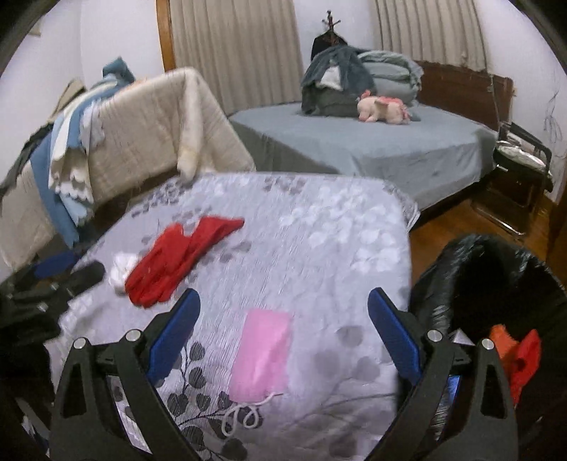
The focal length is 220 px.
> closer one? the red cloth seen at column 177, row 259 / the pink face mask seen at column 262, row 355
pink face mask
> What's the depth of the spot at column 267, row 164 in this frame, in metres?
1.160
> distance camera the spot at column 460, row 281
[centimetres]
16.7
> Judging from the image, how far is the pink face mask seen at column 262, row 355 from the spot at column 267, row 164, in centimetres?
110.7
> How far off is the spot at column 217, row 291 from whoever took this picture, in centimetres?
23.2
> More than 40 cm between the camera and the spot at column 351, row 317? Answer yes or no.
no
